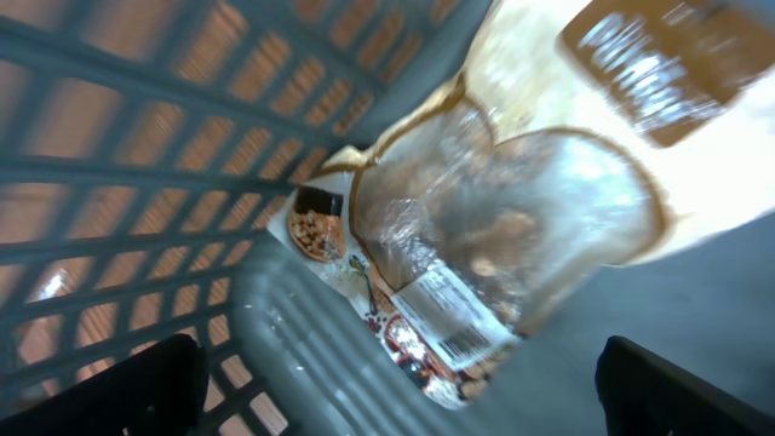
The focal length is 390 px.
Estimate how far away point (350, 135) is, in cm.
21.2
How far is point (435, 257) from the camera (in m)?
0.185
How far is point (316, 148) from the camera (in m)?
0.200
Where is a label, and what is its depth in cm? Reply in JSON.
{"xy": [464, 333], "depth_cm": 18.3}
